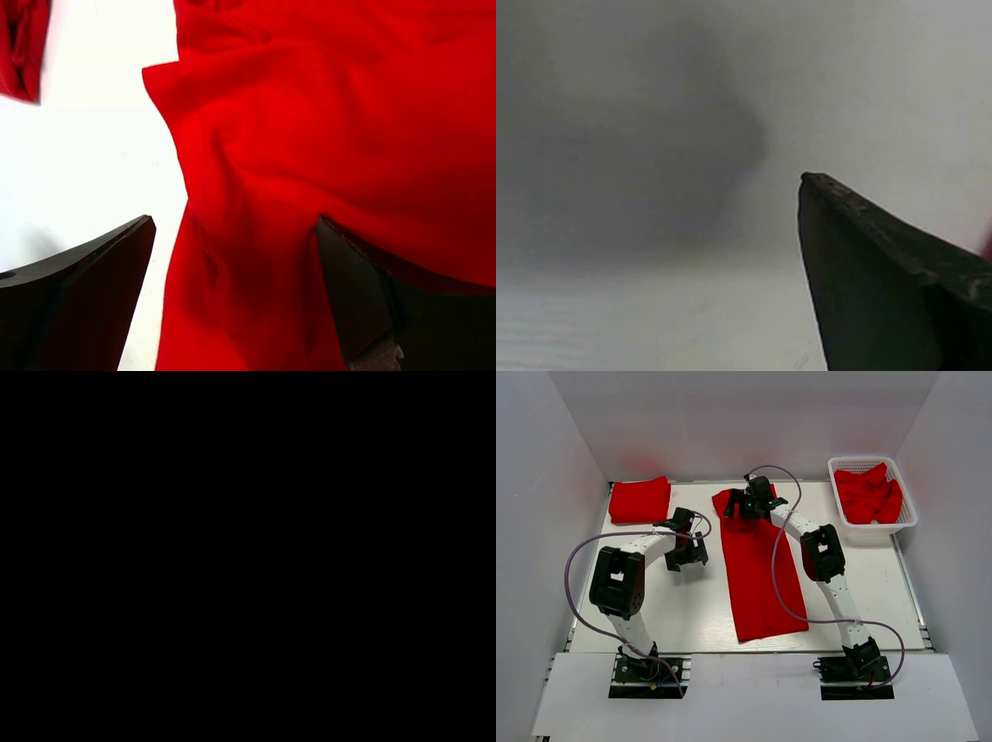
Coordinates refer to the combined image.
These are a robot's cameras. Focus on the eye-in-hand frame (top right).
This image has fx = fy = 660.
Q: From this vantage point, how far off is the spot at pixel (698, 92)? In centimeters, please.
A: 16.0 centimeters
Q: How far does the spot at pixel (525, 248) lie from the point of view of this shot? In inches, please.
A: 7.1 inches
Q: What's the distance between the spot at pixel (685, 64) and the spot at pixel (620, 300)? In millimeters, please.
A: 83 millimeters
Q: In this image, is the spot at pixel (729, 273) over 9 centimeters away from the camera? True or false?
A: true
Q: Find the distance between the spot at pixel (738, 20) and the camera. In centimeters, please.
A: 15.0 centimeters
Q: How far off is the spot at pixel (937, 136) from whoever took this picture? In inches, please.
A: 7.3 inches
